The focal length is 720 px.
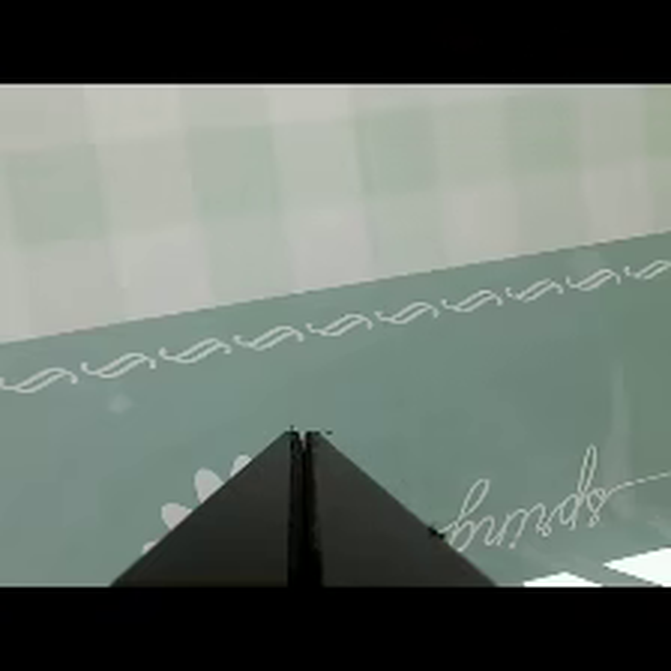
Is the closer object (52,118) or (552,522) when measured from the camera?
(52,118)

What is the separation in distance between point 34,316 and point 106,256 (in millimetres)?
40

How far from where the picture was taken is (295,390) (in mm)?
343

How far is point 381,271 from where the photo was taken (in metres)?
0.34

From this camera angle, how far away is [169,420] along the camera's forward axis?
0.33 meters

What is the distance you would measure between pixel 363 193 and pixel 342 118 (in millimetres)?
35

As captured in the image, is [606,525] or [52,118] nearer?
[52,118]

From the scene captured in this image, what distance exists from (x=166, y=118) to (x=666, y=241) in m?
0.26

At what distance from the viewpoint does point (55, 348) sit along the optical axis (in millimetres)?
313

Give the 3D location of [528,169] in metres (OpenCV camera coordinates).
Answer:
(0.107, -0.088, 0.356)

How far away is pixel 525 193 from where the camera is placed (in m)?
0.36

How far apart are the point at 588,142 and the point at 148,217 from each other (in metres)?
0.22

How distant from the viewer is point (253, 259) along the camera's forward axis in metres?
0.33

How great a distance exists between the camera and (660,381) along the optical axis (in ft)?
1.28

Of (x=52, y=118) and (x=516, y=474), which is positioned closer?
(x=52, y=118)

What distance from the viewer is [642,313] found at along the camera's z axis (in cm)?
38.4

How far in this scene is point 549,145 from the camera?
1.172 ft

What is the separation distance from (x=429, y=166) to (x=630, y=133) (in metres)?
0.11

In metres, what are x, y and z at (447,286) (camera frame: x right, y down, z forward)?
(0.067, -0.030, 0.355)

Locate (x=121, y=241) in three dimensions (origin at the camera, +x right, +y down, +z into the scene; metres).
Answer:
(-0.084, -0.046, 0.315)

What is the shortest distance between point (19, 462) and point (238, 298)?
12.0 cm
